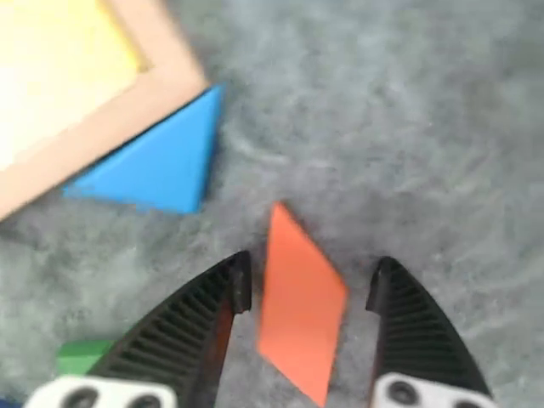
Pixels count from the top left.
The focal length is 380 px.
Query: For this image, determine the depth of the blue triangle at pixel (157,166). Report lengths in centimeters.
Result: 10.0 centimeters
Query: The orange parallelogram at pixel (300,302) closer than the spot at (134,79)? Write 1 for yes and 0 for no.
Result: 0
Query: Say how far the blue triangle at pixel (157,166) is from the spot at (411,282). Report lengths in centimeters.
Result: 7.6 centimeters
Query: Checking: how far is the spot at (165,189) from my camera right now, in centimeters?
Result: 10.3 centimeters
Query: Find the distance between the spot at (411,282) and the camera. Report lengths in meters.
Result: 0.108 meters
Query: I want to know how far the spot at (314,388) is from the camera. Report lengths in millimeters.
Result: 132 millimeters
